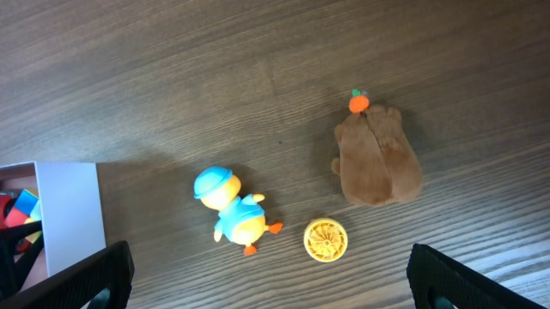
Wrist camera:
Could you check if the coloured cube located at (15, 218) is to the left or right of the plush toy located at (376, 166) in this image?

left

Which direction in the image, down or up, should the coloured cube located at (15, 218) be moved toward the plush toy?

up

Would the fingertips move past the plush toy with the gripper advancing 30 cm? Write 1 for yes and 0 for no.

1

